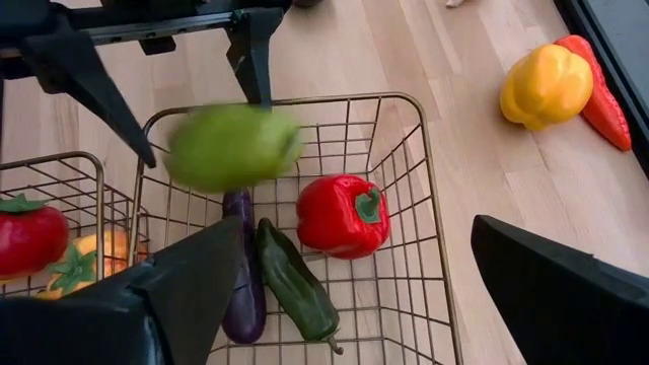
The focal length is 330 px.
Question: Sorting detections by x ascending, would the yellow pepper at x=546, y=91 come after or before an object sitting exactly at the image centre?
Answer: after

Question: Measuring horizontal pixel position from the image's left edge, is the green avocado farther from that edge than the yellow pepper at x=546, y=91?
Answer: no

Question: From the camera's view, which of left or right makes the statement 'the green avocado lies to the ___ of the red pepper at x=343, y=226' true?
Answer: left

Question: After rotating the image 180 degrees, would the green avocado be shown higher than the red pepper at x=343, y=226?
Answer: no

